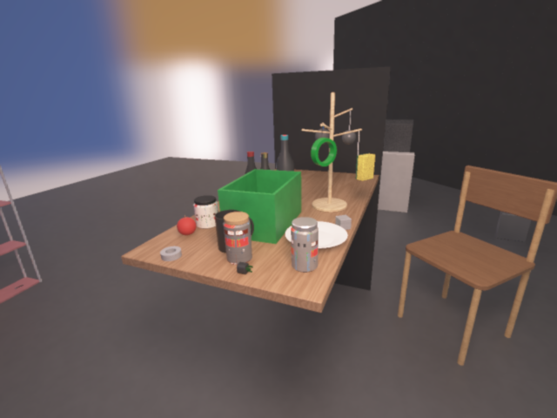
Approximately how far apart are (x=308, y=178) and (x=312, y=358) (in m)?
0.944

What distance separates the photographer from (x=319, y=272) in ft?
2.749

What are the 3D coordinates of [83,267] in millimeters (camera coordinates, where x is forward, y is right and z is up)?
(2435, -1556, -468)

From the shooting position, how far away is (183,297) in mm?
2038

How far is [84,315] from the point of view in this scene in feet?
6.219

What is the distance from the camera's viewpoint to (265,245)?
3.270ft

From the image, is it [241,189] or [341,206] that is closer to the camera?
[241,189]

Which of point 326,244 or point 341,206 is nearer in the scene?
point 326,244

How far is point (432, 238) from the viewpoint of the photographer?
5.674 ft

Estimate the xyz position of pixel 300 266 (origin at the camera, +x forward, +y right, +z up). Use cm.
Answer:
(82.7, 6.0, -15.4)

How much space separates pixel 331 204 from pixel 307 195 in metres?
0.189

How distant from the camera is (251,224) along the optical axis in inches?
38.62

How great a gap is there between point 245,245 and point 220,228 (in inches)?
4.42

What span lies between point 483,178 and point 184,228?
1.520 m

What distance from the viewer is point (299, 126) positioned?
185.3cm

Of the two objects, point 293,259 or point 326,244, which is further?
point 326,244

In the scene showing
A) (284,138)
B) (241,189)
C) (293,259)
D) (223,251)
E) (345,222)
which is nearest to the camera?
(293,259)

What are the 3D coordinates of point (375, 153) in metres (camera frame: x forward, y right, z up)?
(1.734, 0.550, 0.314)

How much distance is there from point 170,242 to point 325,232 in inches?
20.86

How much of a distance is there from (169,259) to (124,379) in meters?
0.945

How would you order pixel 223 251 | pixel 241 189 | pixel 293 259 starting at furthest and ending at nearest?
1. pixel 241 189
2. pixel 223 251
3. pixel 293 259

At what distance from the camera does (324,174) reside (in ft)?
5.968

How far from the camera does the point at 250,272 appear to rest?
0.834 meters
